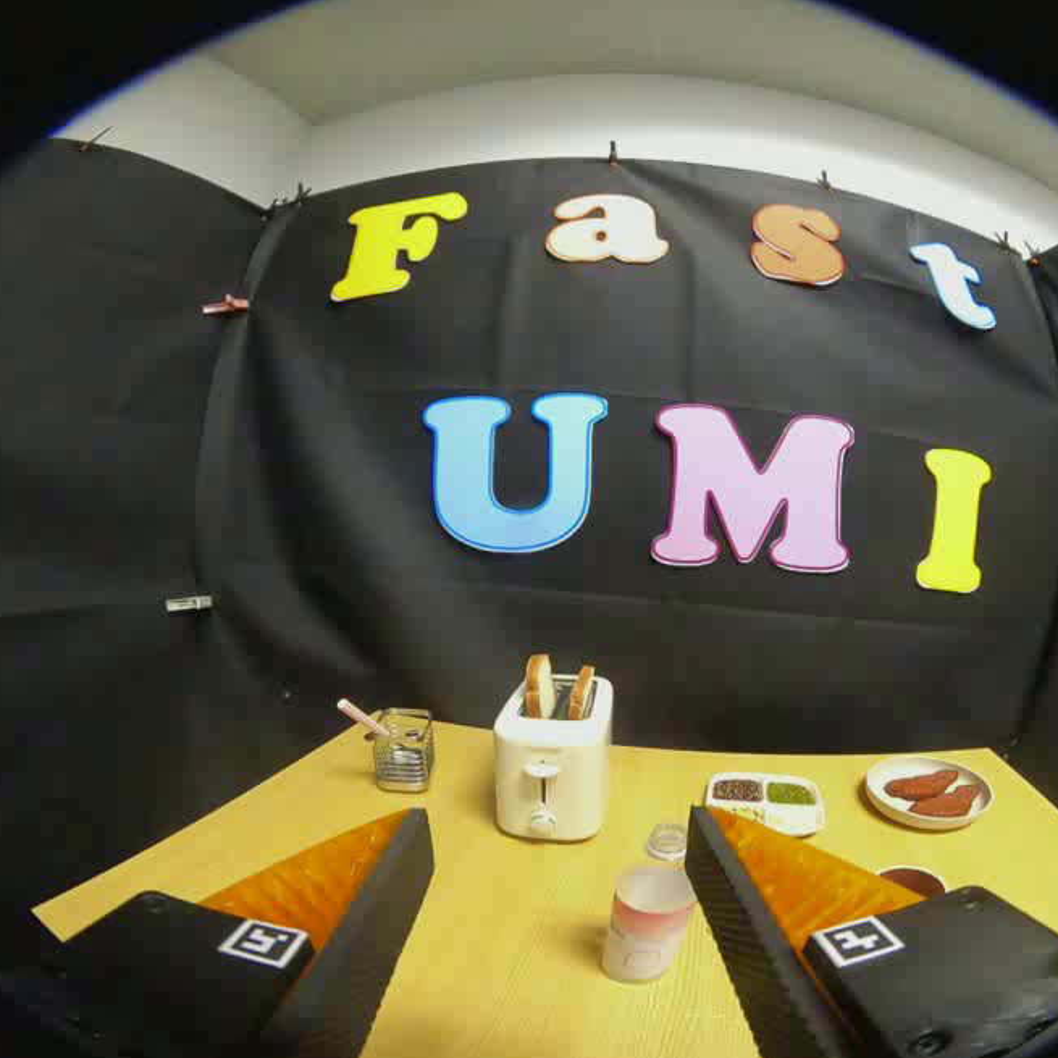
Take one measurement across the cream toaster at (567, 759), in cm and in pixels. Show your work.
Physical size ≈ 11.7 cm
Opposite edges: (495, 759), (608, 759)
Size in pixels = 608 - 495 = 113 px
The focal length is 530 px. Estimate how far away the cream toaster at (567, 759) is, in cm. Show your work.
Depth = focal length × physical size / size in pixels = 530 × 11.7 / 113 = 54.9 cm
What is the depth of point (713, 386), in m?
0.806
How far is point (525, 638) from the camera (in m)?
0.882
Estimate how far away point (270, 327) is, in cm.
83.1
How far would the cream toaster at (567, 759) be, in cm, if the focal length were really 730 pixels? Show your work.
Depth = focal length × physical size / size in pixels = 730 × 11.7 / 113 = 75.6 cm
